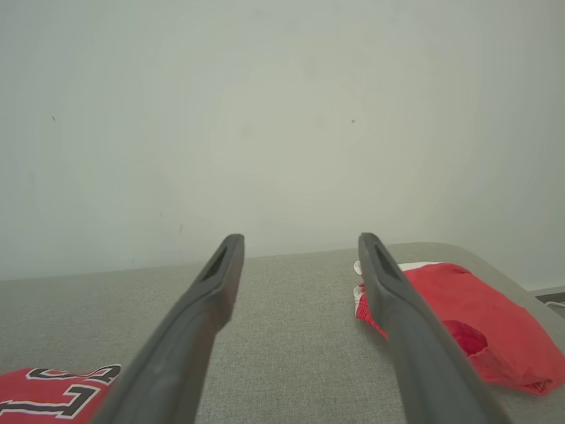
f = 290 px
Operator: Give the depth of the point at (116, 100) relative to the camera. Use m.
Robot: 0.541 metres, roughly.
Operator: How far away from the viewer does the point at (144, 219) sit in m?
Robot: 0.617 metres, roughly.
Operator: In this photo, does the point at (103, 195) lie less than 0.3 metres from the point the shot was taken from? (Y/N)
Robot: N
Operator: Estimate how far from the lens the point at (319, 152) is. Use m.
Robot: Estimated at 0.578 metres.
